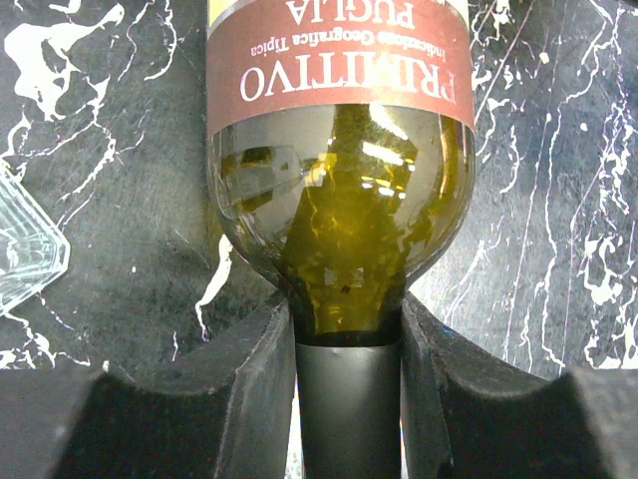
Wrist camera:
Estimate the camera's range to the wine bottle at column 341, row 200. Don't use digits.
Answer:
Ten centimetres
At what distance from the camera does the surface at column 28, row 329 appear? Don't use digits.
Answer:
Nineteen centimetres
The surface at column 603, row 76 is further than the surface at column 425, row 69 by how much? Don't use digits.
Answer:
Sixteen centimetres
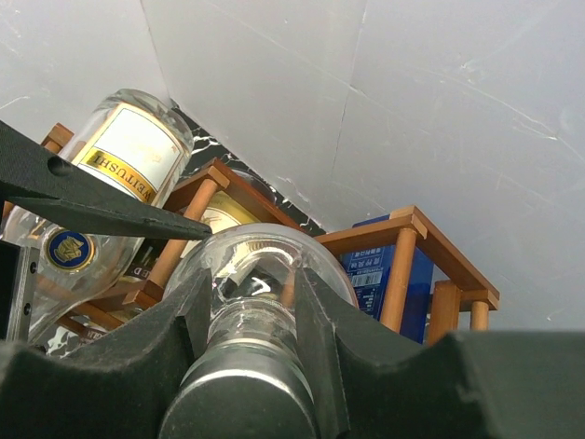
Estimate the camera's range to the surface at column 455, row 37. Don't use digits.
Answer:
Twenty-nine centimetres
At what distance from the camera does the surface at column 433, row 121 appear? Don't use digits.
Answer:
Thirty-four centimetres
The surface at column 176, row 173 is further than the cream label at column 124, row 153 by how much? Don't use digits.
Answer:
Four centimetres
